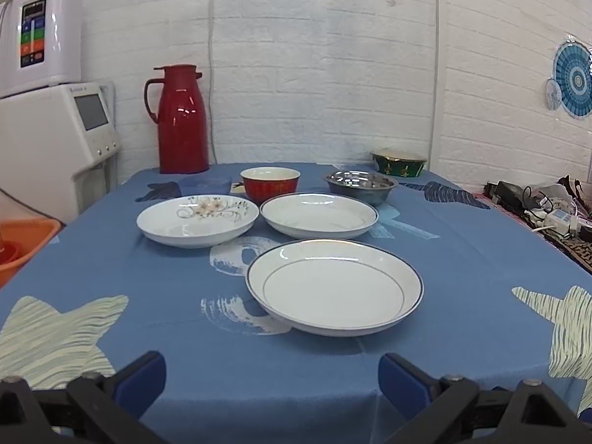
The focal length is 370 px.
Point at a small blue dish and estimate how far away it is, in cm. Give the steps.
Location: (194, 185)
Endpoints: (178, 186), (231, 183)
Span in the image = sqrt((231 - 178)**2 + (186 - 183)**2) = 53 px
Actual span ~ 12.3 cm
Depth = focal length * actual span / span in the image = 370 * 12.3 / 53 = 85.9 cm
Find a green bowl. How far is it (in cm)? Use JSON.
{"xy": [393, 167], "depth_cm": 91.9}
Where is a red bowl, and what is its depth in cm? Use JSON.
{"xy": [265, 182], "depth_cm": 61.5}
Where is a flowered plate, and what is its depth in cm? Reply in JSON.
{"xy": [197, 220], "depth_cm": 57.3}
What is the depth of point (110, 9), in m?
0.780
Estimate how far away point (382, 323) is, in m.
0.304
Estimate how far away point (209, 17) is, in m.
0.835
